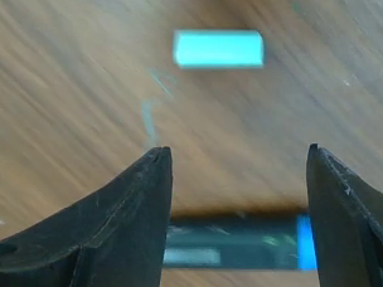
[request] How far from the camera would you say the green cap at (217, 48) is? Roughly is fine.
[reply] roughly 175 mm
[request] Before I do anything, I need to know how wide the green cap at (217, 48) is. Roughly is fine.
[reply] roughly 13 mm
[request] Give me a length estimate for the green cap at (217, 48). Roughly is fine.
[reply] roughly 32 mm
